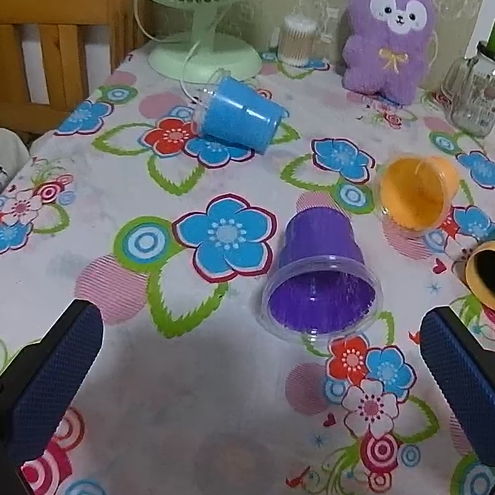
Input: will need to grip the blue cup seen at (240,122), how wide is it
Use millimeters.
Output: 85 mm.
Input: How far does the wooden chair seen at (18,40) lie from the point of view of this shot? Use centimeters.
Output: 63.8 cm.
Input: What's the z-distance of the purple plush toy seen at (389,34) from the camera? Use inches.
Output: 19.9 in.
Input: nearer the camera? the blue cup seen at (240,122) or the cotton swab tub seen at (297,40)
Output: The blue cup.
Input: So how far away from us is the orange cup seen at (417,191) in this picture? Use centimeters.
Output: 36.1 cm.
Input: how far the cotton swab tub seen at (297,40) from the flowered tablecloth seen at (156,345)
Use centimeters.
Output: 50.7 cm.
